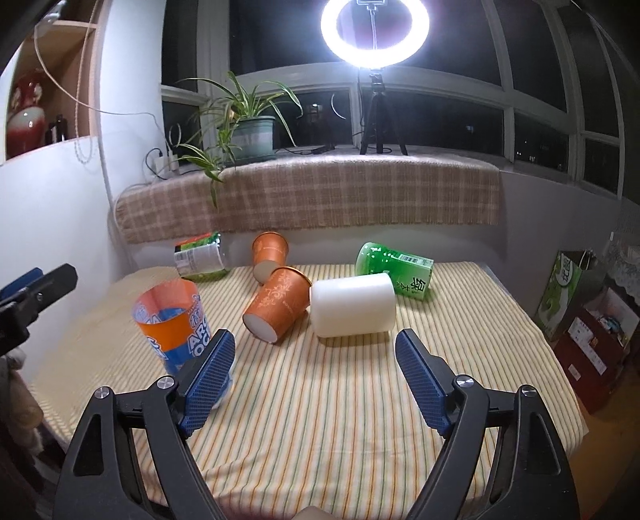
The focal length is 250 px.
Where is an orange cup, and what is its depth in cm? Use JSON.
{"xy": [281, 302], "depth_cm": 28.7}
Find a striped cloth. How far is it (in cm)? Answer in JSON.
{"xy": [321, 423], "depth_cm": 19.5}
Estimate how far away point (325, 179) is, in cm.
42.7
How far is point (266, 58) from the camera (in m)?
0.863
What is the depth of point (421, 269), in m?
0.325
